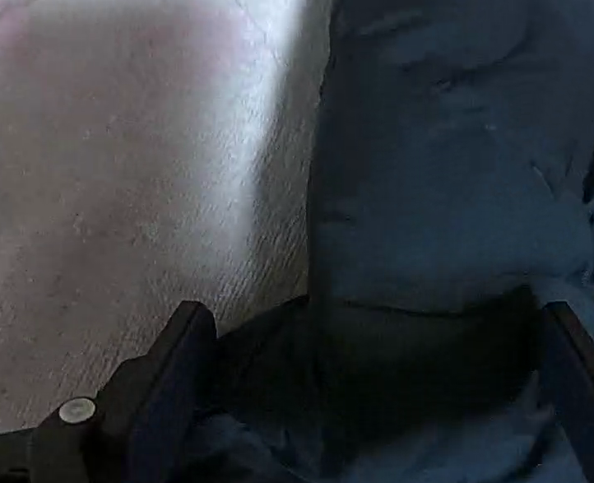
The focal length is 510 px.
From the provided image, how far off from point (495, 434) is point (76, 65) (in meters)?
0.155

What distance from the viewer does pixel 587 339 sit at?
9.0 centimetres

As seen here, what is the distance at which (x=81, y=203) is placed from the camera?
5.21 inches

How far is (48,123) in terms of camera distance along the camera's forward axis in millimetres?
135

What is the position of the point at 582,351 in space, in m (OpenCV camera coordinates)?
(0.055, 0.024, 0.087)

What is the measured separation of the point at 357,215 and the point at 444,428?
0.173 ft

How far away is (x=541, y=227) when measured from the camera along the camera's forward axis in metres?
0.119

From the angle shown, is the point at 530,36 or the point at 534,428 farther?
the point at 530,36

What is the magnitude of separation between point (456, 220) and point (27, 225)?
11.4cm

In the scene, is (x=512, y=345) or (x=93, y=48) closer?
(x=512, y=345)

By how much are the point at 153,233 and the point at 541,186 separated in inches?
4.15

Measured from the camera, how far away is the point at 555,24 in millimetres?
144

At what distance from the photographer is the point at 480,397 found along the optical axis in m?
0.105

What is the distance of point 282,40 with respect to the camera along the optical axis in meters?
0.162

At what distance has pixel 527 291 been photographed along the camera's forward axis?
0.115 m

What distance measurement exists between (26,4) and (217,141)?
85 mm

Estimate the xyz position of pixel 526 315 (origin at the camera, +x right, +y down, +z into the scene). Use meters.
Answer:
(0.055, 0.019, 0.113)

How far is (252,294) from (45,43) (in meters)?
0.103

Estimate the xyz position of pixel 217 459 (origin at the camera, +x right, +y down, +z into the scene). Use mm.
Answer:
(-20, 53, 114)

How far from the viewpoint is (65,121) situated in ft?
0.448
